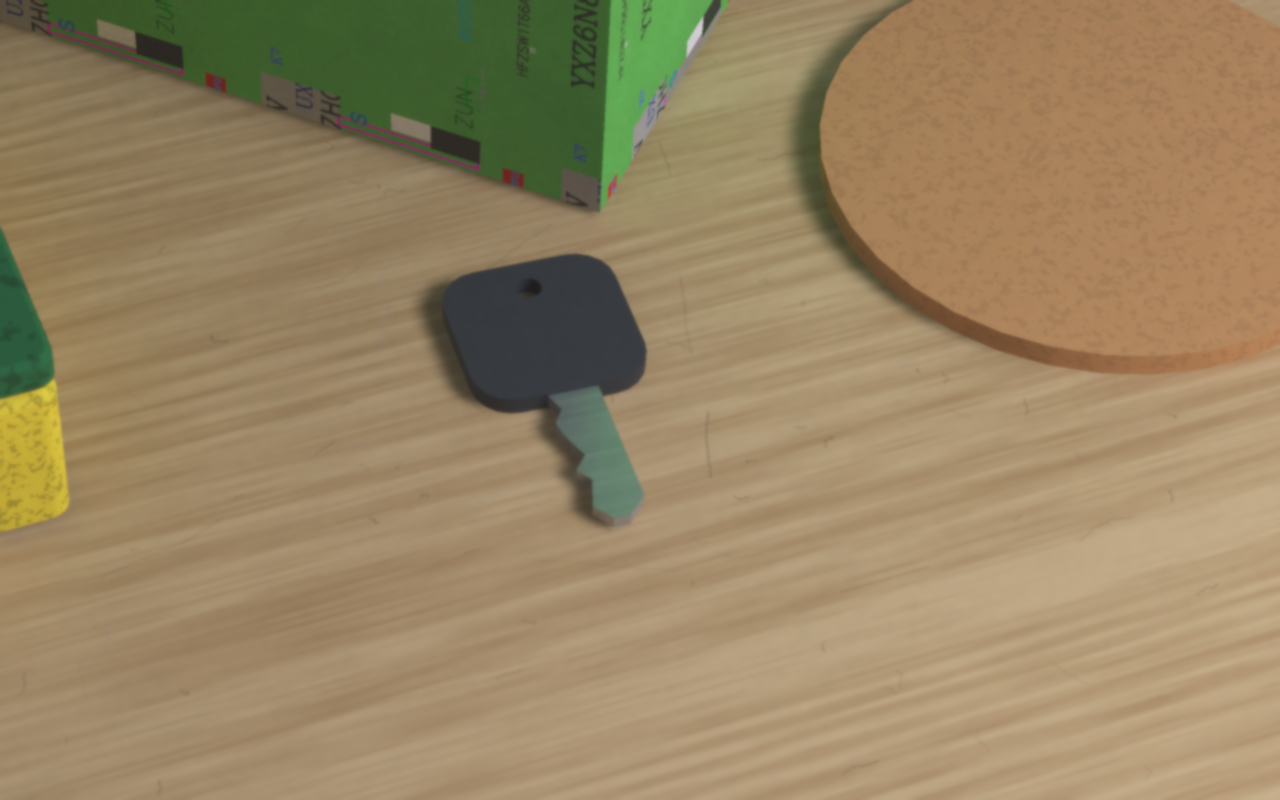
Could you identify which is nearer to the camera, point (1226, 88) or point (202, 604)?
point (202, 604)

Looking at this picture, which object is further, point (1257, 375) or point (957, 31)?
point (957, 31)

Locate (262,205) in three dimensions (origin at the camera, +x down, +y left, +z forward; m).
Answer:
(-0.030, 0.058, 0.540)

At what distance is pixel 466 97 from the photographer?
53.5 centimetres

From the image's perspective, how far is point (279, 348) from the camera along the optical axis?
20.45 inches

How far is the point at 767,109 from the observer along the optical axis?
560 mm

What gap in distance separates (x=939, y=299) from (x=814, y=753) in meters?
0.085

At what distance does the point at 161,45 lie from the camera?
1.817ft

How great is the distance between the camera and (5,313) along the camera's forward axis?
0.476 m

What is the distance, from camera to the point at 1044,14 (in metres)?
0.572

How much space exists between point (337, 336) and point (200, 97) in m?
0.057

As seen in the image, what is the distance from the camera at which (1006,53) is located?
0.565 m

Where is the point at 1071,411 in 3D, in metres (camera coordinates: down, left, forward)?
(0.002, -0.064, 0.518)

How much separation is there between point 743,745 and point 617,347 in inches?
2.86

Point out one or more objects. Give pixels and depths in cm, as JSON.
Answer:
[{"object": "key", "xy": [555, 359], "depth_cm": 51.6}]

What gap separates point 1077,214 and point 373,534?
0.124 metres

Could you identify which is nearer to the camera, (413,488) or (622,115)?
(413,488)

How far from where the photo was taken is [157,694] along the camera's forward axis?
0.475 metres
